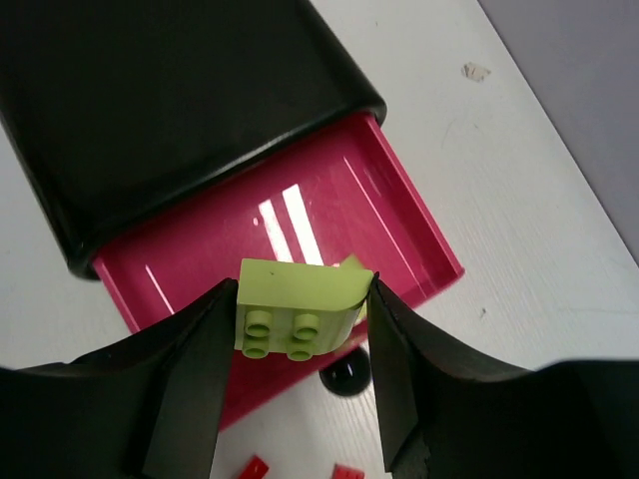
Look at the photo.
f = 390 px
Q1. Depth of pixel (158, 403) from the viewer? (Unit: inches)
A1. About 2.9 in.

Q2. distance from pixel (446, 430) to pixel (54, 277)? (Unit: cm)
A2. About 39.3 cm.

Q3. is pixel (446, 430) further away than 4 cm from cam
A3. Yes.

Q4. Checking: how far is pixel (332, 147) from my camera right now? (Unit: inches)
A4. About 9.6 in.

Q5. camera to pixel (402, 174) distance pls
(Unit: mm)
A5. About 226 mm.

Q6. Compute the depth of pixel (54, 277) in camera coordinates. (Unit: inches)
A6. About 13.9 in.

